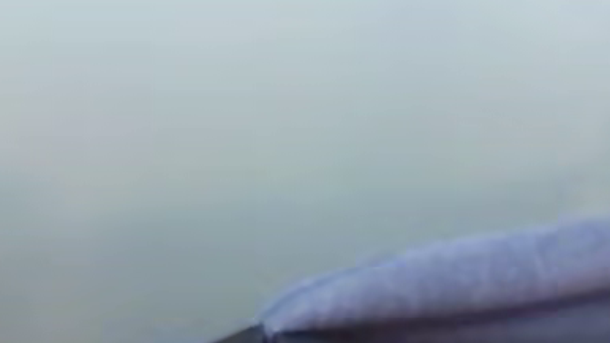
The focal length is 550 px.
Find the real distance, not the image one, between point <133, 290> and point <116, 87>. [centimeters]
23.9 centimeters
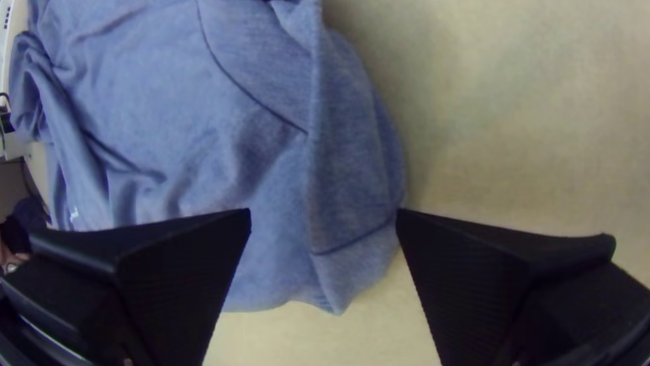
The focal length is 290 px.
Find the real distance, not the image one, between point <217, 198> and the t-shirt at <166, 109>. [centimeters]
7.1 centimeters
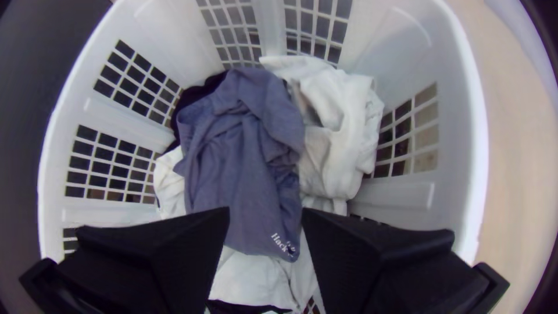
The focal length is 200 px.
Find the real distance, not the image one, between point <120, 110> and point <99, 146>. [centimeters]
6.1 centimeters
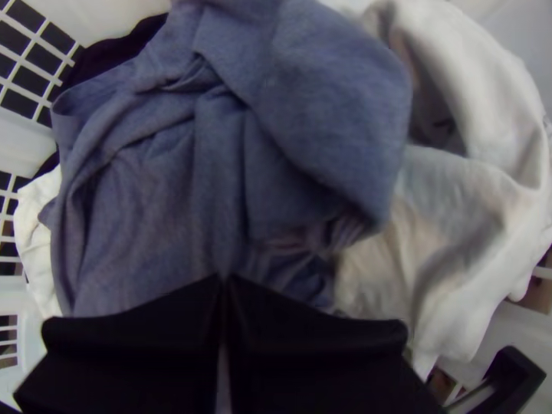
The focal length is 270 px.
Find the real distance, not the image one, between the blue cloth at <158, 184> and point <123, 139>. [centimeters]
4.0 centimeters
